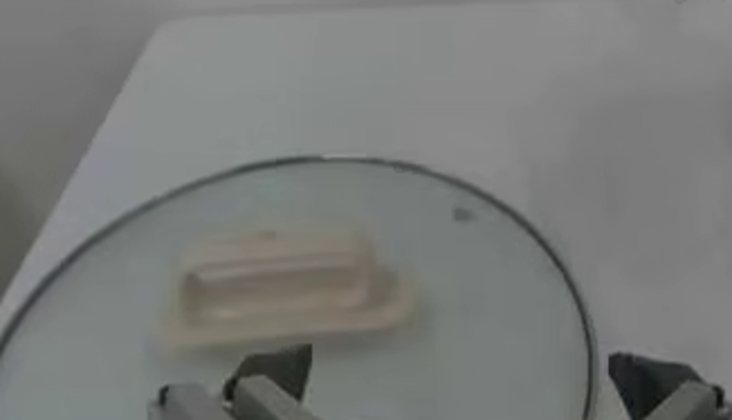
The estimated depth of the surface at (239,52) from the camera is 0.581 m.
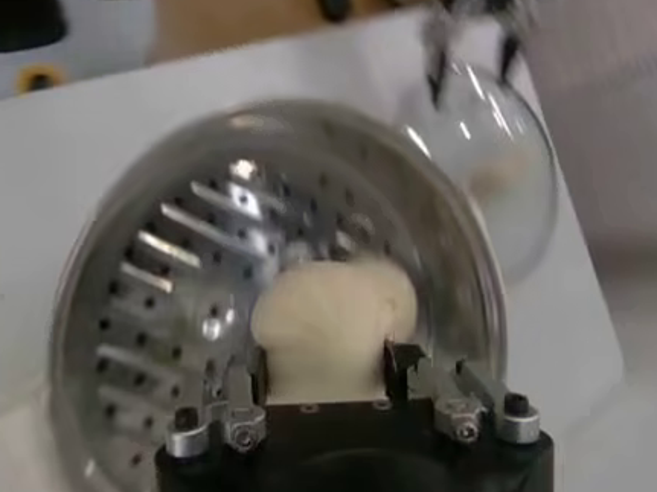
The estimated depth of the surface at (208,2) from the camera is 1.364 m.
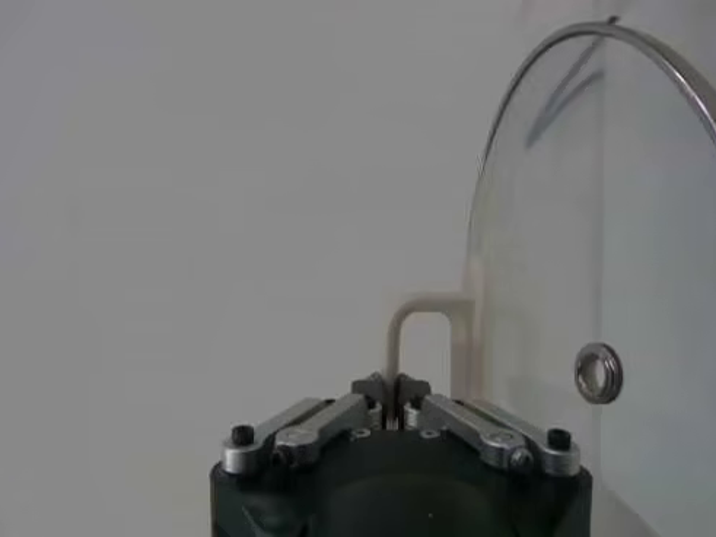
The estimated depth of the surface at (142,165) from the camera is 0.553 m.
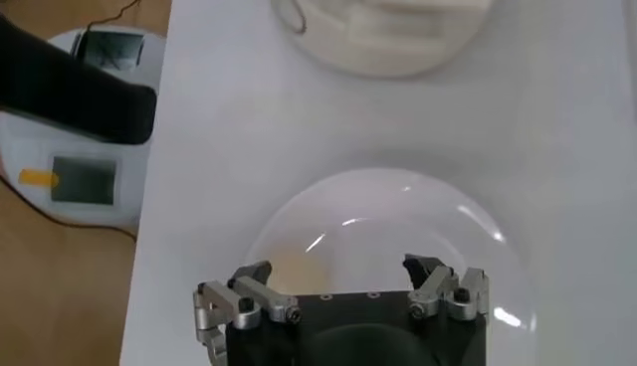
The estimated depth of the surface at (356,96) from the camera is 0.403 m.
